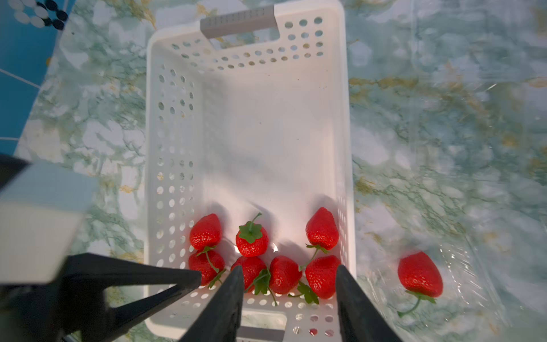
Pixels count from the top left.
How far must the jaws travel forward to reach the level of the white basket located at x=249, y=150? approx. 19.0 centimeters
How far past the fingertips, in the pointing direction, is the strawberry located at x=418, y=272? approx. 7.1 centimeters
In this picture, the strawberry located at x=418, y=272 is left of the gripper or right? right
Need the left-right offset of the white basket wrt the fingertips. left by 4.8 centimeters
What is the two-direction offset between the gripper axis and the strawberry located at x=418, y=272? right by 14.1 centimeters, then down by 9.3 centimeters
